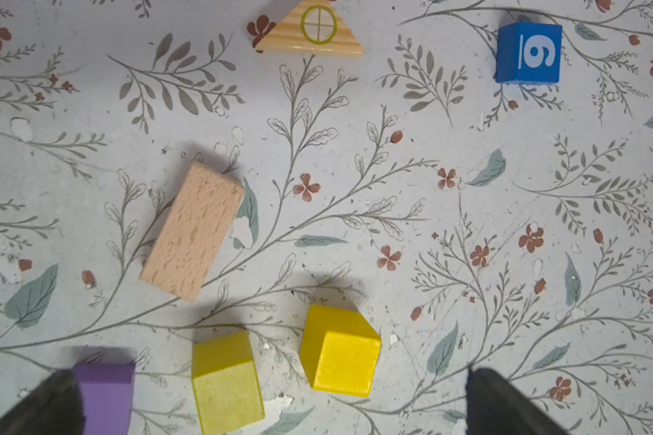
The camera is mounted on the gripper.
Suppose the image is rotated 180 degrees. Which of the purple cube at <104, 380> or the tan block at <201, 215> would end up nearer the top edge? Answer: the purple cube
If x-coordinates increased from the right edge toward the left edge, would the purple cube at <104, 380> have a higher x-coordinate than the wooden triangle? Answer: yes
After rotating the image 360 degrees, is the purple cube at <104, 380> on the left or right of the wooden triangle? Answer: left
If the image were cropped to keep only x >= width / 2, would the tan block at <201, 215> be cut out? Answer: yes
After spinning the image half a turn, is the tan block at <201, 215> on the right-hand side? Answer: yes
